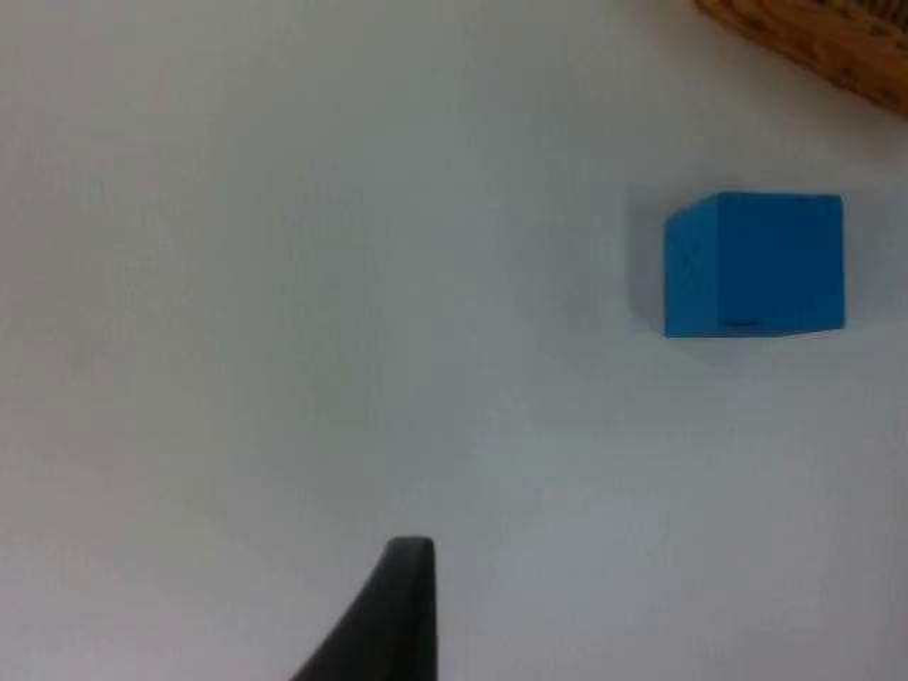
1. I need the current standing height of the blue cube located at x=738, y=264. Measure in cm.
~4.9 centimeters.
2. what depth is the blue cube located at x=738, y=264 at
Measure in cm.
~31.1 centimeters.
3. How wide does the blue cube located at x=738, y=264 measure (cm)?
~6.5 centimeters.
